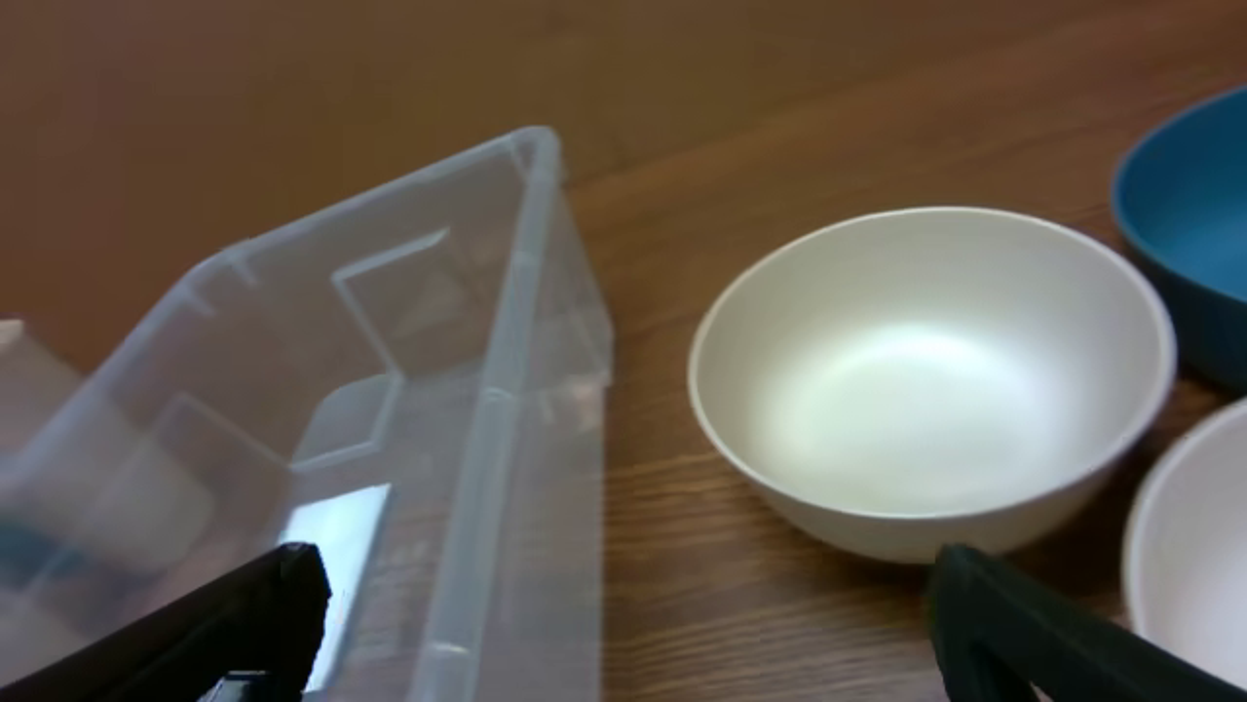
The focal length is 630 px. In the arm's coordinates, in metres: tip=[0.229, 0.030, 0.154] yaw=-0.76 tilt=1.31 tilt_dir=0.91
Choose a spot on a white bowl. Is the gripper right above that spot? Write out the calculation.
White bowl: at (926, 381)
Going straight down, the gripper lands: below the picture
Offset right in the picture: about 0.094 m
Offset up in the picture: about 0.169 m
Picture right, in the arm's axes = (cos(yaw), sin(yaw)) = (cos(-0.76), sin(-0.76)) = (0.725, -0.689)
Picture up, in the arm's axes = (-sin(yaw), cos(yaw)) = (0.689, 0.725)
Move = offset right * picture right + offset up * picture up = 0.094 * (0.725, -0.689) + 0.169 * (0.689, 0.725) = (0.185, 0.058) m
Target = tip + move = (0.229, 0.030) + (0.185, 0.058) = (0.414, 0.088) m
Distance to move = sqrt(0.185^2 + 0.058^2) = 0.194 m
Lined up (within 0.02 m)? 0.194 >= 0.02, so no
